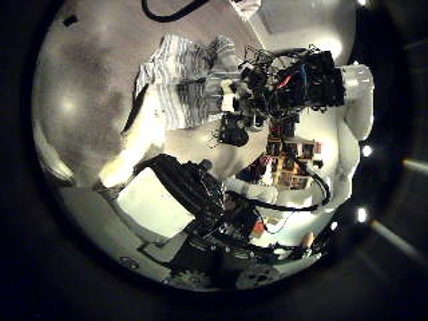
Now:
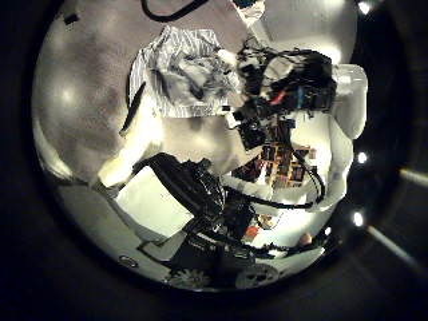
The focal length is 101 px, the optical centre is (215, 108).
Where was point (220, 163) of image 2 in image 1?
[222, 169]
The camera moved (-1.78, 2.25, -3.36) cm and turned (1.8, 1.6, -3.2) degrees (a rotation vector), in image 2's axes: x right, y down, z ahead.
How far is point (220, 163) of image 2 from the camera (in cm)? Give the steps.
Same point in image 1: (222, 169)
Lens distortion: too large to triangulate
Estimated depth ≈ 43.4 cm
